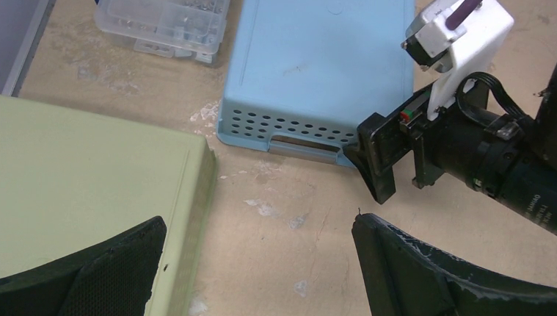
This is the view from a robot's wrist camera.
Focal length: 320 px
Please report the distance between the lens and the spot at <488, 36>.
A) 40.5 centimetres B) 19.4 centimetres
B
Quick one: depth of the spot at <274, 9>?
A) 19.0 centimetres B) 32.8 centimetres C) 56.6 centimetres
B
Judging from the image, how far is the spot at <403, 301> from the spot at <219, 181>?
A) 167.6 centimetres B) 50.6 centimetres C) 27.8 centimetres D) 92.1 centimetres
C
